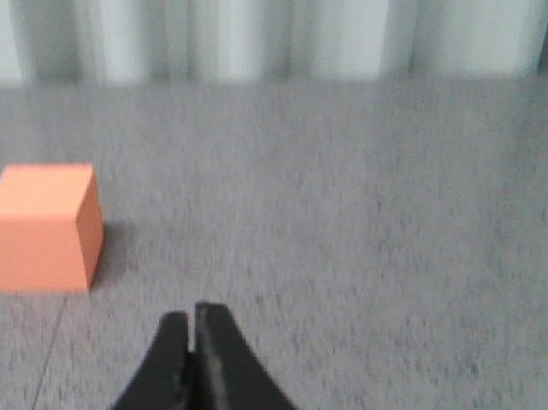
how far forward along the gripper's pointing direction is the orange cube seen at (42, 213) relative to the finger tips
272 millimeters
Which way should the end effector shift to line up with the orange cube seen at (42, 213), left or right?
left
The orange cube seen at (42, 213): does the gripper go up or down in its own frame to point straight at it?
down
